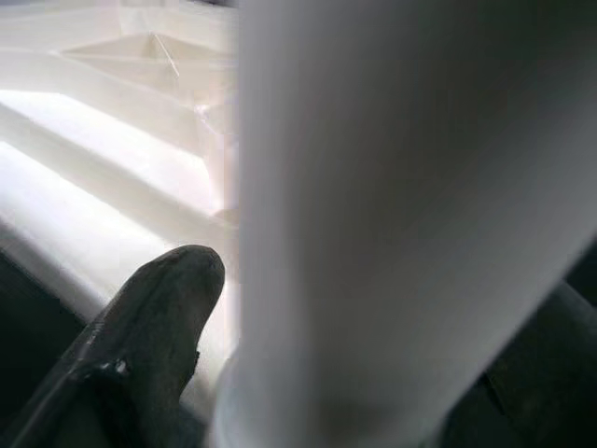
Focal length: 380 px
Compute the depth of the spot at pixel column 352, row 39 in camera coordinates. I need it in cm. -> 6.8 centimetres
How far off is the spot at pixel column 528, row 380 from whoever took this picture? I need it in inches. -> 2.7 inches
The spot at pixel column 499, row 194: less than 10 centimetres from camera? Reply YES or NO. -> YES
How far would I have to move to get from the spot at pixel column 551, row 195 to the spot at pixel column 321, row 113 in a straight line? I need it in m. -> 0.050 metres
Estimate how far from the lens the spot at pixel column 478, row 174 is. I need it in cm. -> 7.9 centimetres
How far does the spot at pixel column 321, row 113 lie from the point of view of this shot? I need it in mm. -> 81 millimetres
